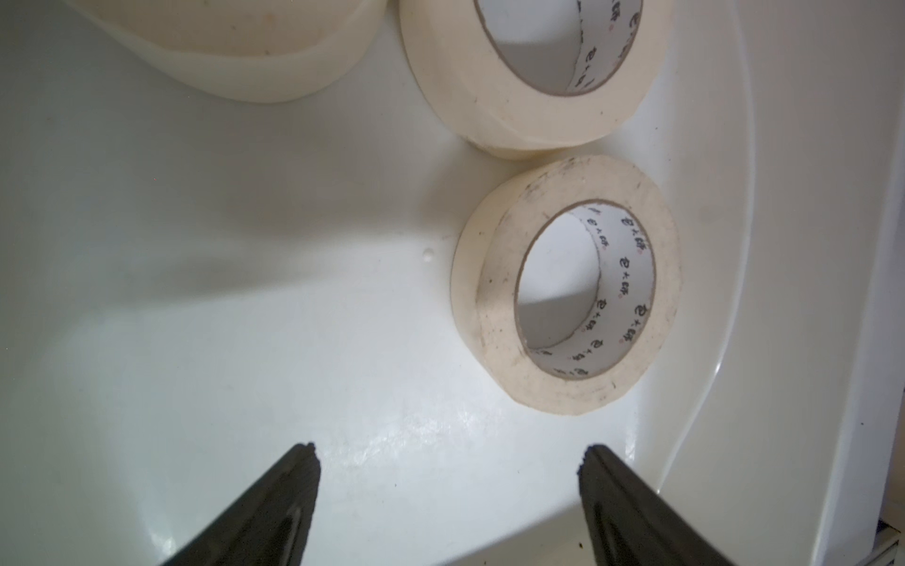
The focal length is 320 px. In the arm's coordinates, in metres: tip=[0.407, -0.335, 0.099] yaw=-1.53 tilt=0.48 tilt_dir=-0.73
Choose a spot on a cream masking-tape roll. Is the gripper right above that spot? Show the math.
Cream masking-tape roll: at (563, 378)
Where the gripper would land: (403, 368)
Error right in the image ≈ 0.070 m
Error up in the image ≈ -0.001 m
Image right, in the arm's axes = (cos(yaw), sin(yaw)) = (cos(-1.53), sin(-1.53)) = (0.041, -0.999)
Image up, in the arm's axes = (-sin(yaw), cos(yaw)) = (0.999, 0.041)
Move = error right · image right + error up · image up = 0.070 · (0.041, -0.999) + (-0.001) · (0.999, 0.041) = (0.002, -0.070) m
Goal = tip + move = (0.407, -0.335) + (0.002, -0.070) = (0.409, -0.405) m
Length of the move = √(0.002² + (-0.070)²) = 0.070 m
Lined up (within 0.02 m)? 0.070 ≥ 0.02, so no
